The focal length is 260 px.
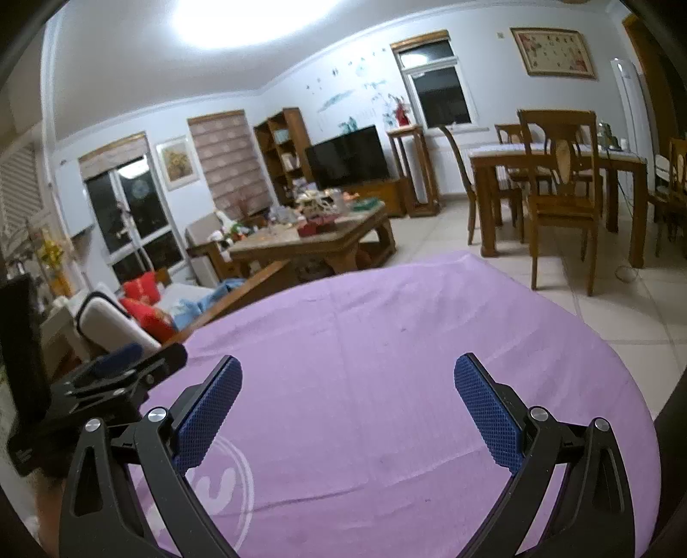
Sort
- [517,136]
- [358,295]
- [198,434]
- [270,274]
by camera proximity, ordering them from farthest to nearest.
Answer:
[517,136] > [270,274] > [358,295] > [198,434]

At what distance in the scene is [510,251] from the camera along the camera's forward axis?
1739 millimetres

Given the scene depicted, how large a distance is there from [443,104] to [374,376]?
3.661 metres

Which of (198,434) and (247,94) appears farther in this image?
(247,94)

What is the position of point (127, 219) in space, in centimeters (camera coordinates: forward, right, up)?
(238.4, -269.6, 85.2)

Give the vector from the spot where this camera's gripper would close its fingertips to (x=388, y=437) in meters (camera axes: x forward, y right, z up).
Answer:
(0.020, 0.026, -0.059)

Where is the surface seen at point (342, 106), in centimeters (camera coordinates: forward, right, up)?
(321.0, -3.4, 264.4)

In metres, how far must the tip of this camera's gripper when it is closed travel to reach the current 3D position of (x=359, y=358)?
0.102

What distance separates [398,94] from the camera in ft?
9.099

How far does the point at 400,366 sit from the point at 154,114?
4.239 metres

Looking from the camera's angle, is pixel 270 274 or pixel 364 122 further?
pixel 364 122

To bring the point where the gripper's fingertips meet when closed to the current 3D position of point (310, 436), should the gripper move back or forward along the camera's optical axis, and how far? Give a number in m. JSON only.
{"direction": "forward", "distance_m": 0.037}

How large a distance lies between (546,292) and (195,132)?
4.412 metres

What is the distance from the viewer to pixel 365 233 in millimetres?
1957

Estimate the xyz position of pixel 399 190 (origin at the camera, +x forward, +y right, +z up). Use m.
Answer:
(3.110, 0.673, 1.216)

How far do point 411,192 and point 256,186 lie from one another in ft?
8.043

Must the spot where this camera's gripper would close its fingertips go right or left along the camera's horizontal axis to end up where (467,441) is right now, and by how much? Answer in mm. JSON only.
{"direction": "right", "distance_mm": 71}

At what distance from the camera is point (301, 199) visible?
2401mm

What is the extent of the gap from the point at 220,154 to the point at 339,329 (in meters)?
4.141

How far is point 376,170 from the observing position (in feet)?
10.383

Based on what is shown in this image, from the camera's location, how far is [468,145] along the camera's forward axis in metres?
2.745

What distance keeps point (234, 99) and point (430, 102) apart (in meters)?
3.088

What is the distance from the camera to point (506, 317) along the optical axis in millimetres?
202

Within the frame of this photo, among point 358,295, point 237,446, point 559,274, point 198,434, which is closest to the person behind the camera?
point 198,434

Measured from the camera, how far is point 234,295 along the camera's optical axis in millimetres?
950

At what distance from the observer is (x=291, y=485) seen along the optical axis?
0.436ft

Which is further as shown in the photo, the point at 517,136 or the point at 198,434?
the point at 517,136
